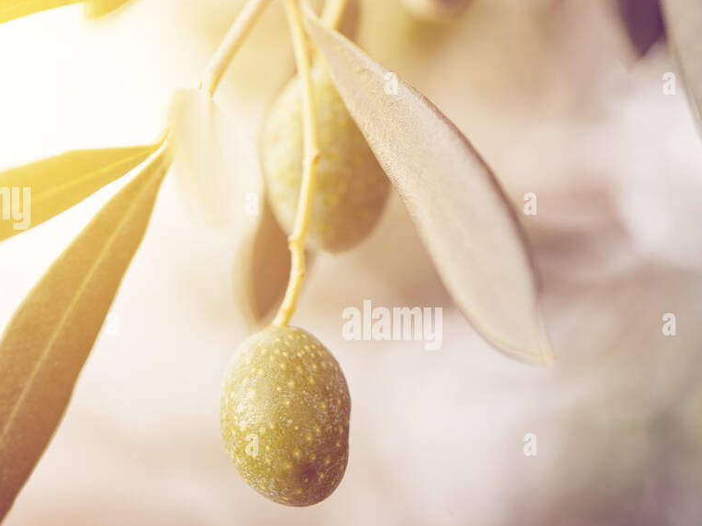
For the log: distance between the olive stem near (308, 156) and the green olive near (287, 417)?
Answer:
3.0 cm
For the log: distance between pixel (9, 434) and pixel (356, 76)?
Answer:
6.0 cm
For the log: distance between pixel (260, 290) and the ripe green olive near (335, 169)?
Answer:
3.9 cm
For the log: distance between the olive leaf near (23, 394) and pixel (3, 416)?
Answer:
0.3 cm
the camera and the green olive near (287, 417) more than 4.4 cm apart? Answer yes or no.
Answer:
yes
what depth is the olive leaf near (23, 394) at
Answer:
11.4 cm
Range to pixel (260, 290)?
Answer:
15.1 cm
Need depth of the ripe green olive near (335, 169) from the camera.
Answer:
11.7 cm
